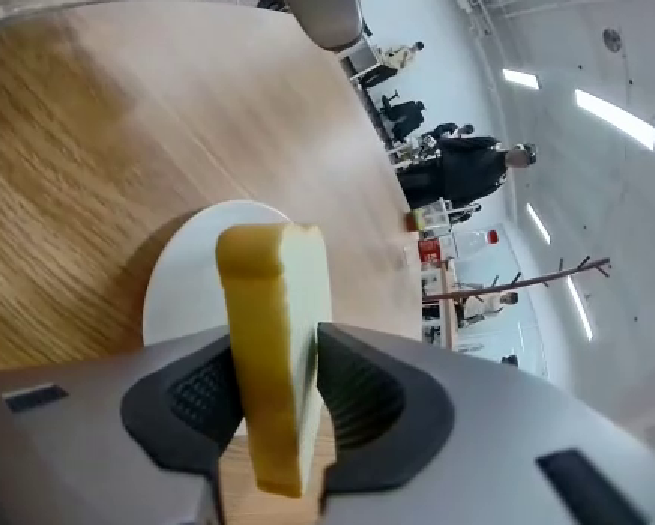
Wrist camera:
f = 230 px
Need depth of pixel <191, 148> from the camera.
A: 186 millimetres B: 117 millimetres C: 295 millimetres D: 470 millimetres
B
Roughly how much farther back than pixel <119, 142> is pixel <178, 33>? I need it in mm. Roughly is fine.
22 millimetres.
Is pixel <325, 133> at a shallower depth than pixel <476, 176>?
A: No B: Yes
B
How much greater is the camera distance to pixel <479, 280> than to pixel <473, 86>?
A: 1484 millimetres B: 894 millimetres C: 538 millimetres D: 324 millimetres
A
Q: distance between pixel <191, 148> and pixel <473, 86>?
A: 5905 millimetres B: 2347 millimetres C: 3723 millimetres
A
